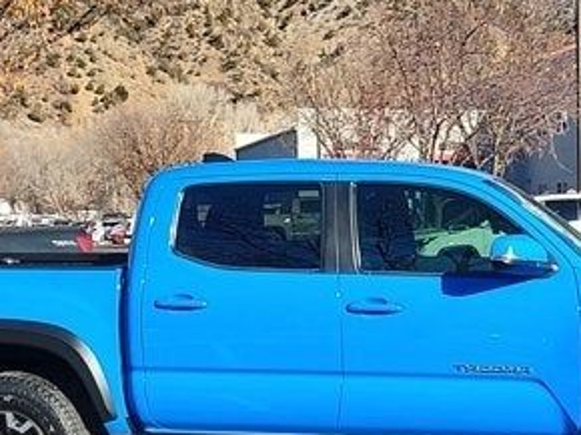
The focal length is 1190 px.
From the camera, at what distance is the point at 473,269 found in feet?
18.6

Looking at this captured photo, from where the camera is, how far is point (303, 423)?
19.1ft

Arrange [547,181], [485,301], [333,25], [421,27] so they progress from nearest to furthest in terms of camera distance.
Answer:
1. [485,301]
2. [421,27]
3. [547,181]
4. [333,25]

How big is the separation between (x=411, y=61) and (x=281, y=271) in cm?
2433

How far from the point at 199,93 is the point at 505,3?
27892 mm

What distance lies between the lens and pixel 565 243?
5.73 metres

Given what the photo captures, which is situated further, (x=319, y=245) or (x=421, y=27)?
(x=421, y=27)

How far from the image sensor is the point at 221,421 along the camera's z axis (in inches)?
233

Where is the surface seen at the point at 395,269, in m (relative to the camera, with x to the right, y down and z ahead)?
(0.52, 0.26, 5.81)

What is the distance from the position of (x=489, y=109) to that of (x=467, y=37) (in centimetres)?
188

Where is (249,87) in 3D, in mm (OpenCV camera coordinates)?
(-2230, -7132, 66080)

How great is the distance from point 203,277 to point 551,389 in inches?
70.6

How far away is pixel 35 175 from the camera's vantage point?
55992 mm

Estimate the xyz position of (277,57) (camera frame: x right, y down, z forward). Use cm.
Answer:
(-72, -919, 6919)

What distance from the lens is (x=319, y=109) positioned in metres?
31.9

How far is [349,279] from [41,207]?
51.9m

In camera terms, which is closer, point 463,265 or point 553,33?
point 463,265

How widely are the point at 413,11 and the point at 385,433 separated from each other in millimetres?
28471

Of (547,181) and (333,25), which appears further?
(333,25)

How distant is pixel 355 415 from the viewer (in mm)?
5739

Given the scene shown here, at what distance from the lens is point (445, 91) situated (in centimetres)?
2886

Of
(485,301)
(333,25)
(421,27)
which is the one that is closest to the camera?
(485,301)

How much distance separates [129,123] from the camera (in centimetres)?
5163
